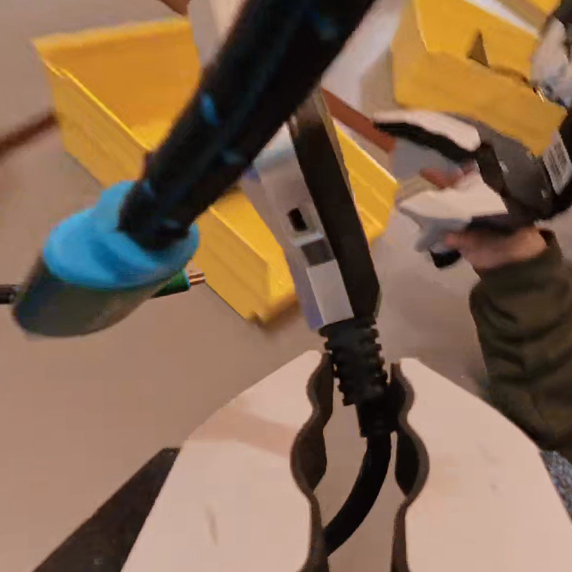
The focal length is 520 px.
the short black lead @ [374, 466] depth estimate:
12.3 cm
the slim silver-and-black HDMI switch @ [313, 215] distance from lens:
10.4 cm
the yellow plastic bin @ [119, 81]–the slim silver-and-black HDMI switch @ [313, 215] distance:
57.4 cm
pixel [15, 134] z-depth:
61.3 cm
